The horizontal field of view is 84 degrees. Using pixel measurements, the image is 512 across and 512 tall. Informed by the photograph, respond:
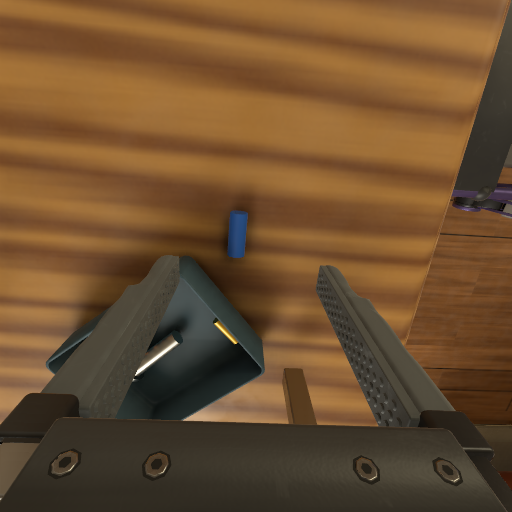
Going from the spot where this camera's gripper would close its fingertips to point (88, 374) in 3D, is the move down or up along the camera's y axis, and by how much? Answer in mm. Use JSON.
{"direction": "down", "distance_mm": 22}

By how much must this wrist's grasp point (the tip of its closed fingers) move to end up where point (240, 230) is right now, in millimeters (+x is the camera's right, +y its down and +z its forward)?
(-10, -33, 82)

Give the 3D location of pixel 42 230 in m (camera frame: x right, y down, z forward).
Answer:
(-0.194, -0.023, 0.259)

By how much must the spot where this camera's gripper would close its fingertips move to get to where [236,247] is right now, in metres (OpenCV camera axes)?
(-0.014, -0.018, 0.087)

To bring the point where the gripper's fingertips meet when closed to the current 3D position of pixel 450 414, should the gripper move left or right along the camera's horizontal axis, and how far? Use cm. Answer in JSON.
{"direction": "right", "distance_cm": 5.4}

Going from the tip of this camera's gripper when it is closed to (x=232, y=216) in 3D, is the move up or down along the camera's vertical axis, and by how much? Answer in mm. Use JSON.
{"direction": "up", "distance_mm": 45}

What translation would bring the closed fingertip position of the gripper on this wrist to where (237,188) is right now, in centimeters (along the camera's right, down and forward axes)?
(-1.3, -7.0, 8.4)

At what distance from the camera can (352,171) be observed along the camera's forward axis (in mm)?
251

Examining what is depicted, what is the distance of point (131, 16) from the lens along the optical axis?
0.206 m

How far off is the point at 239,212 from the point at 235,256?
0.130 feet

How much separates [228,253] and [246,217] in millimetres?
38

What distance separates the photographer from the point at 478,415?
1.578m

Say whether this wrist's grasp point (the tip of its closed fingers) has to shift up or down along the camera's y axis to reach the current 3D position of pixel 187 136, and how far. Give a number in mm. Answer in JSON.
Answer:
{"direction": "up", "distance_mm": 109}

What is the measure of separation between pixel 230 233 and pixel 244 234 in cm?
1.2

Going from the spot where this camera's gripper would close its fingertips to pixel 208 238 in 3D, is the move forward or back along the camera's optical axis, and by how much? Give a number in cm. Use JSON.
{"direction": "forward", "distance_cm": 10.0}

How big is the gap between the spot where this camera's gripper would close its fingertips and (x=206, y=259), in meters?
0.116

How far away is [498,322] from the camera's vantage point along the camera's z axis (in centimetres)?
136.1

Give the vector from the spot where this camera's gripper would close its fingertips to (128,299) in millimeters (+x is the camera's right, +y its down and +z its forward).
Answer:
(-48, 7, -53)

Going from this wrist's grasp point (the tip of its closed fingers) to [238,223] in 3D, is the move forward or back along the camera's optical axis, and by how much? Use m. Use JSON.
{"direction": "forward", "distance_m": 0.080}

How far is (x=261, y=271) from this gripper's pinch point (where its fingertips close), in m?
0.114
